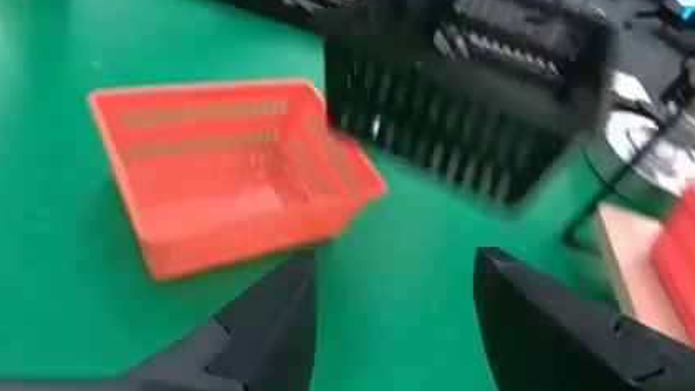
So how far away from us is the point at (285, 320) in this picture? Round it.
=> Estimated at 3 inches.
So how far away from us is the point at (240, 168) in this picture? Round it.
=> Estimated at 15 inches.
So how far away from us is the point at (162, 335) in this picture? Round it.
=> Estimated at 11 inches.
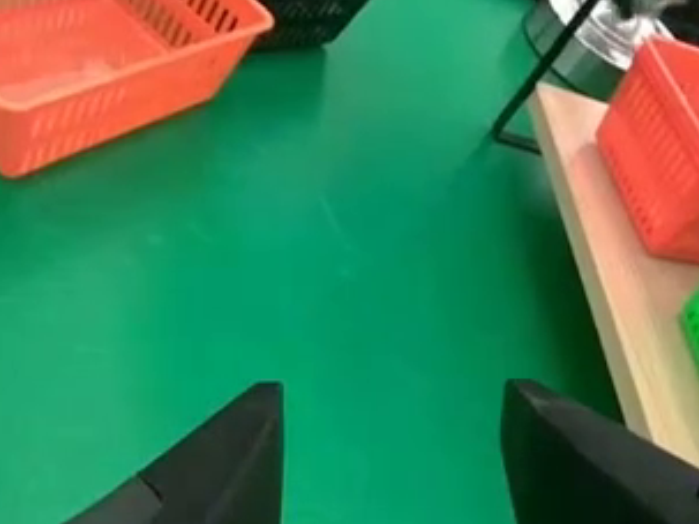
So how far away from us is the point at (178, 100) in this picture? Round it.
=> Estimated at 14 inches.
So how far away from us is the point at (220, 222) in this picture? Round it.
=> Estimated at 14 inches.
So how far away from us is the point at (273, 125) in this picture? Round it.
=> Estimated at 16 inches.
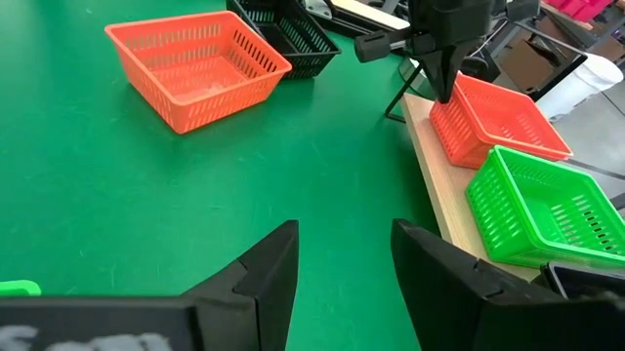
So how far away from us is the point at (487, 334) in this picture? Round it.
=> Estimated at 2 inches.
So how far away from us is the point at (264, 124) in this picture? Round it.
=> Estimated at 14 inches.
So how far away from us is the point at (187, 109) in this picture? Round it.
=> Estimated at 11 inches.
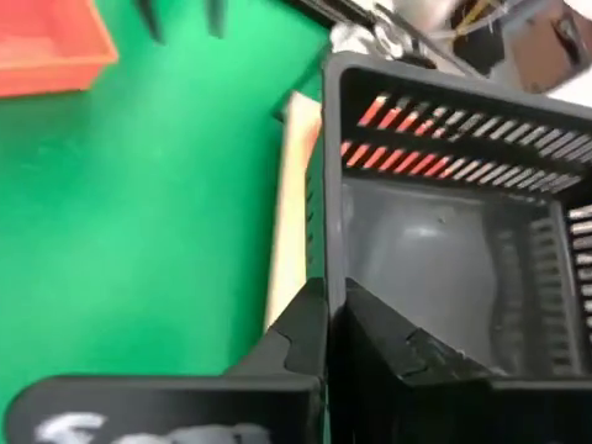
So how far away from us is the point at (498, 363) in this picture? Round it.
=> Estimated at 7 inches.
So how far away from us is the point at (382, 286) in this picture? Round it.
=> Estimated at 6 inches.
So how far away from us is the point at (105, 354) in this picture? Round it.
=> Estimated at 12 inches.
